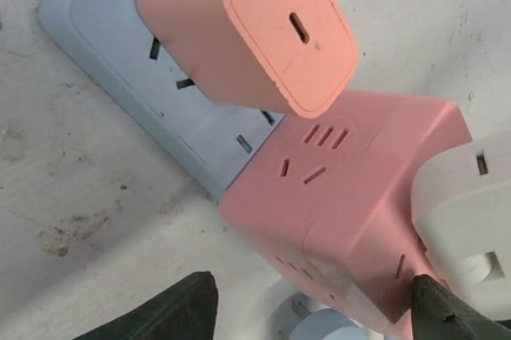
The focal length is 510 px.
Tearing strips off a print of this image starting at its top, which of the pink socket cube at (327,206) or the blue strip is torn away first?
The blue strip.
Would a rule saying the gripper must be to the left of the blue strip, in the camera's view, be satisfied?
No.
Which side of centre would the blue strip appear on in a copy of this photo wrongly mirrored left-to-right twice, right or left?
Left.
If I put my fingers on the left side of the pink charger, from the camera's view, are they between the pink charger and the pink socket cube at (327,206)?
No.
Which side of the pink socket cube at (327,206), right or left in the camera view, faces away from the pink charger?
Right.
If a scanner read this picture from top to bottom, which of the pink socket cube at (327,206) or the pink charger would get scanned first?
The pink charger.
